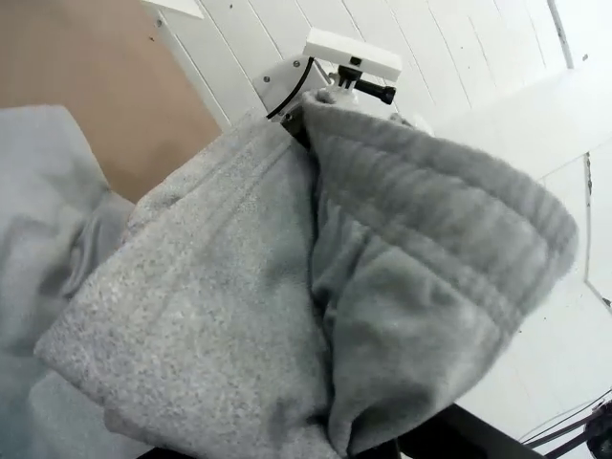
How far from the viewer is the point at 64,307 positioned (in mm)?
215

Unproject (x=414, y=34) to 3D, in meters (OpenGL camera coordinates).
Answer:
(0.524, 0.957, -1.414)

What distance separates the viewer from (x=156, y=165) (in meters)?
0.426

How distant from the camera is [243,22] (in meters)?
1.383

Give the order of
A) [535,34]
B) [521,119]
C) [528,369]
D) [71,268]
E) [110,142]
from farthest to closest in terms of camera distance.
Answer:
[528,369], [521,119], [535,34], [110,142], [71,268]

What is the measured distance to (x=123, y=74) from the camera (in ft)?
1.416

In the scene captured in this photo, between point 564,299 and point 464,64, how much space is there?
199.6 centimetres

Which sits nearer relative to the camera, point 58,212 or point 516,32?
point 58,212

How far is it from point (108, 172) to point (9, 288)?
190 mm

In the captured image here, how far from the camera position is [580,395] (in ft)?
5.146

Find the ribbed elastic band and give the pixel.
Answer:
[449,220]

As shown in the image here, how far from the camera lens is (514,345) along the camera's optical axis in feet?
7.307

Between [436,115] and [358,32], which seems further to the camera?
[436,115]

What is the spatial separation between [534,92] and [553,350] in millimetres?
1771

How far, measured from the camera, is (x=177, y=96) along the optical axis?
0.584m

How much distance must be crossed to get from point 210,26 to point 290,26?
0.377 m

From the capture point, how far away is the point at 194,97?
0.665m

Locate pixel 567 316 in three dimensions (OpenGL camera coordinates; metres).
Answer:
(2.011, -0.626, -2.061)
